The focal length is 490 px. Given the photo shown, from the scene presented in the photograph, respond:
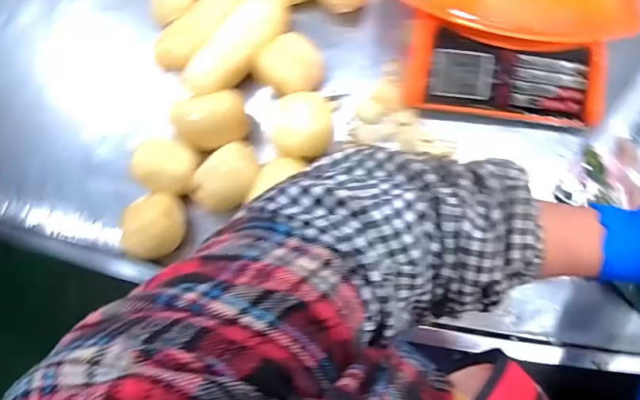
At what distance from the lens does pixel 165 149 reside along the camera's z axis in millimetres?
591

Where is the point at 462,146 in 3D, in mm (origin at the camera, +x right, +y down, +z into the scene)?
(169, -66, 567)

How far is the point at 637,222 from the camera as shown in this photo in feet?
1.008

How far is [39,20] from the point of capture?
73.7cm

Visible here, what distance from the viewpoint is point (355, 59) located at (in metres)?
0.632

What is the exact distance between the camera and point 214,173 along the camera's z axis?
57.4 centimetres

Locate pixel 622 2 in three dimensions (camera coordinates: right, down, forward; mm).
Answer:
(340, -240, 460)

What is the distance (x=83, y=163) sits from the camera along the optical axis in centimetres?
67.8

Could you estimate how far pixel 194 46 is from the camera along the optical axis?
60.4 centimetres

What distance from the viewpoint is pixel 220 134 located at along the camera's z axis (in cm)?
57.7

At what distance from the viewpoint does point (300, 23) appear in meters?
0.657
